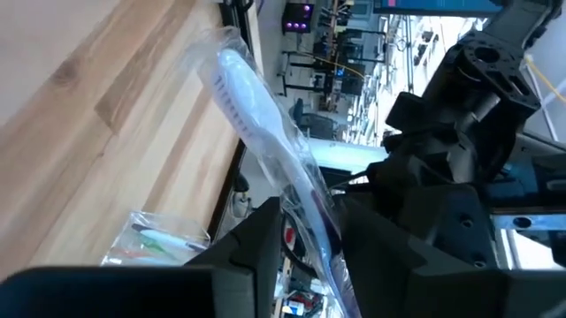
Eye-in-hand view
Q1. Current distance from fingertips to the wrapped toothbrush @ 265,151 (cm)? Say it as you would aloud.
A1. three centimetres

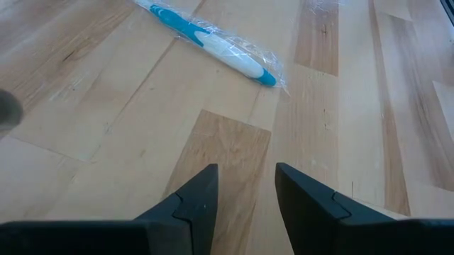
Q2. Current distance from fingertips to the wrapped blue-and-white toothbrush @ 213,40 (cm)? Say it as you would aloud.
A2. eleven centimetres

